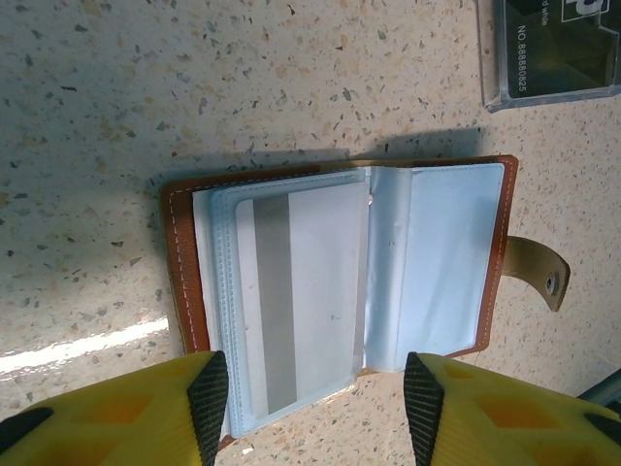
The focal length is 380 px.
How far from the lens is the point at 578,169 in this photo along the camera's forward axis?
248 millimetres

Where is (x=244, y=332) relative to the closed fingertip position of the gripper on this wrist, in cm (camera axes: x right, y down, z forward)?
(-2.4, 0.0, 3.7)

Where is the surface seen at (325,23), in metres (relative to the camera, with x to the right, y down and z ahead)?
(0.005, -0.071, 0.128)

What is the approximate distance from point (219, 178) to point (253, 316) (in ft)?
0.157

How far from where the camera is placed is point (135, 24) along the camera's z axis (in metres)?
0.101

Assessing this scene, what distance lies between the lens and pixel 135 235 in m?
0.115

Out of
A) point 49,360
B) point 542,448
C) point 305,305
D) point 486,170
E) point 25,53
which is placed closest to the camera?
point 542,448

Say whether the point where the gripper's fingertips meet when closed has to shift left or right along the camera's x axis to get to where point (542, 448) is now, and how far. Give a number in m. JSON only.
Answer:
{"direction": "right", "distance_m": 0.034}

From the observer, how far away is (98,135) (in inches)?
4.06

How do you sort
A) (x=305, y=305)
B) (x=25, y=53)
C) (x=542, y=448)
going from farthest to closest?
(x=305, y=305) → (x=25, y=53) → (x=542, y=448)

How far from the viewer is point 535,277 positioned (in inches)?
6.68

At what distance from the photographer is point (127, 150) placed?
0.354 feet

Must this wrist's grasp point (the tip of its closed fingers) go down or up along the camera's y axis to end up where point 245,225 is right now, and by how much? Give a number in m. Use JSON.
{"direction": "up", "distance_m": 0.036}

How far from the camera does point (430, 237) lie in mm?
161

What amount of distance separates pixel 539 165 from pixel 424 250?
0.115 meters

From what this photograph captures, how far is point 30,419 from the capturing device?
0.060 meters

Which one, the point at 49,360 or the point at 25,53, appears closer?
the point at 25,53

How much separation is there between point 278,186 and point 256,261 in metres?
0.026

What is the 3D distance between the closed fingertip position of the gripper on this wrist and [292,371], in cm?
5.7

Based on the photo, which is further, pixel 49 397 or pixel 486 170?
pixel 486 170

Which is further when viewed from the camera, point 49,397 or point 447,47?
point 447,47

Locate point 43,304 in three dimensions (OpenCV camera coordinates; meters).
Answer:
(-0.077, 0.021, 0.107)

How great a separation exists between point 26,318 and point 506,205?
0.188 metres

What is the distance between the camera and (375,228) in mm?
154

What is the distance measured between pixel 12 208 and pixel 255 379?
0.302 feet

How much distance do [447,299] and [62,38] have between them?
171 mm

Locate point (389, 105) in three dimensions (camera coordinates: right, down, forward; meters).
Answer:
(0.032, -0.051, 0.152)
